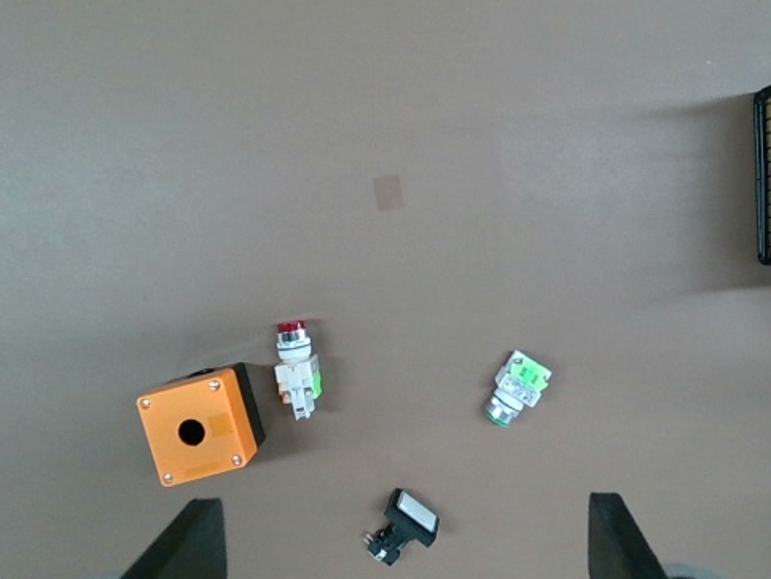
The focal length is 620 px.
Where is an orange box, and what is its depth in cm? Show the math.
Position in the image: (201, 420)
Edges: (147, 438), (256, 410)
Size in pixels = sqrt((256 - 147)^2 + (438 - 410)^2) = 113 px
Actual size ≈ 8.9 cm
Depth = focal length * actual size / size in pixels = 620 * 8.9 / 113 = 48.8 cm
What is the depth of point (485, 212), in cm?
55.7
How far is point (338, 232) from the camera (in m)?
0.553
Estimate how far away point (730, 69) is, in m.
0.556
